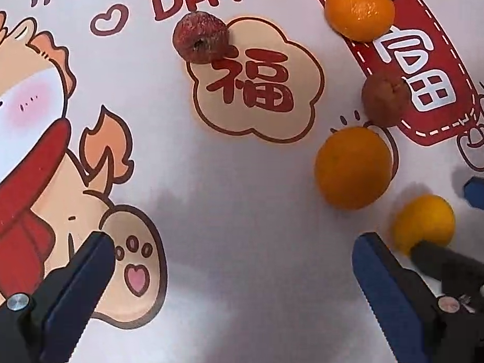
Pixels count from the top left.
the small orange at (358, 8) vs the large orange at (352, 168) nearer:
the large orange
the red lychee-like fruit at (201, 36) / the large orange at (352, 168) distance:
10.5 cm
the red lychee-like fruit at (201, 36)_width:
3.2 cm
